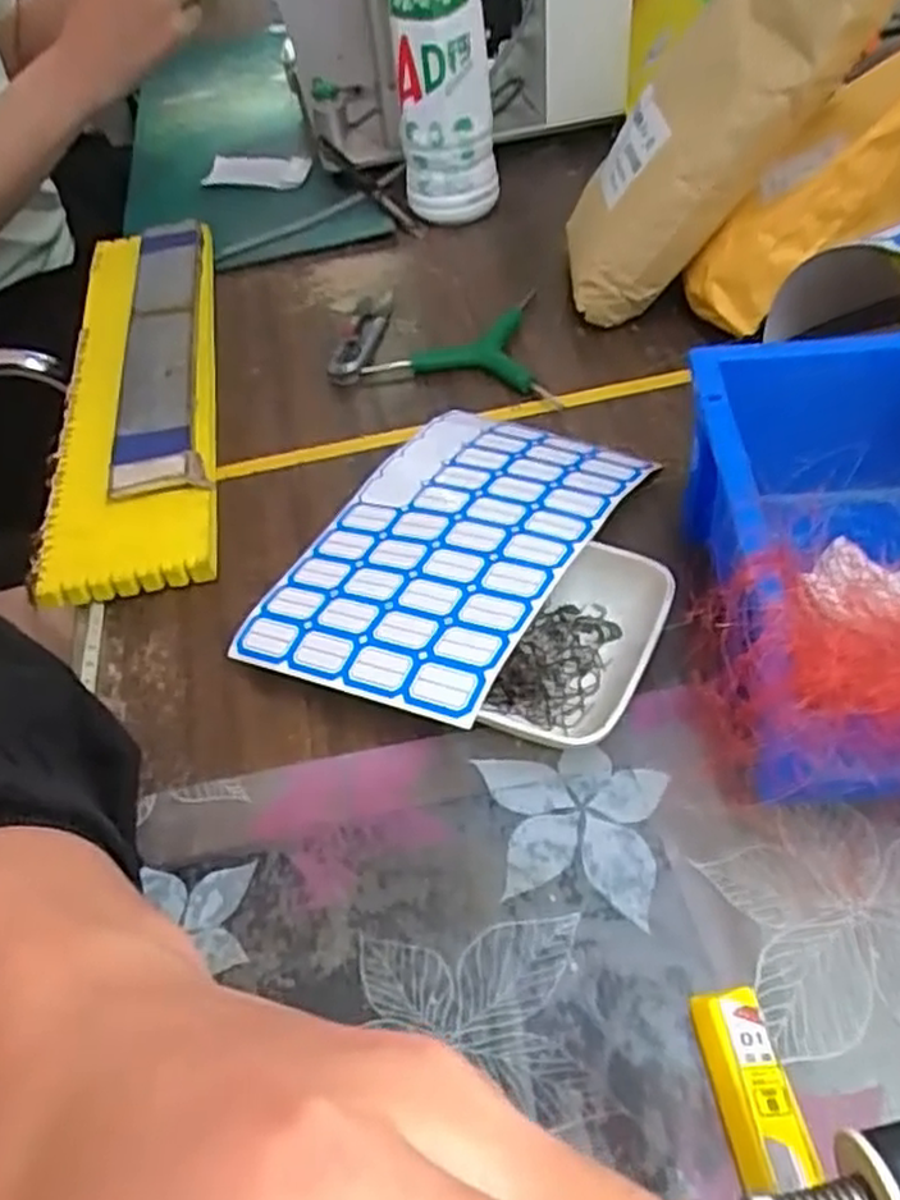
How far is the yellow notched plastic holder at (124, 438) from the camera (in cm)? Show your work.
Edge pixels: (124, 237), (124, 599)
True span across the line of sight ≈ 21.4 cm
Span in pixels = 599 - 237 = 362 px
Focal length ≈ 880 px
Depth = focal length * true span / span in pixels = 880 * 21.4 / 362 = 52.0 cm
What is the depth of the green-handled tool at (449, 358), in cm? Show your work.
Edge pixels: (360, 372), (564, 406)
True span across the line of sight ≈ 12.4 cm
Span in pixels = sqrt((564 - 360)^2 + (406 - 372)^2) = 207 px
Depth = focal length * true span / span in pixels = 880 * 12.4 / 207 = 52.7 cm
